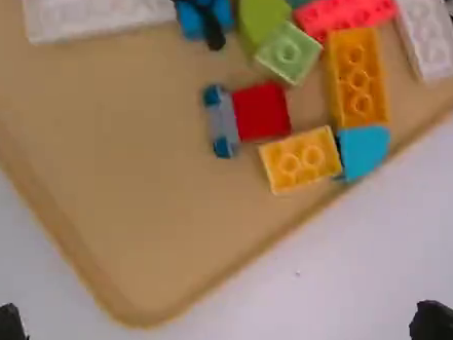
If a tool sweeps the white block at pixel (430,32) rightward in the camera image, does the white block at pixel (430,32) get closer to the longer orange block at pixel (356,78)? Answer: no
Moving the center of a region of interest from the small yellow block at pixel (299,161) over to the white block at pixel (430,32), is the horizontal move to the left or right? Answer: right
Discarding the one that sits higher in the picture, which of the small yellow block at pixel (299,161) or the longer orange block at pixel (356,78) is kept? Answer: the small yellow block
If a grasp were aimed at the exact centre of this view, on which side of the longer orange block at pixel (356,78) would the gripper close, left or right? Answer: left
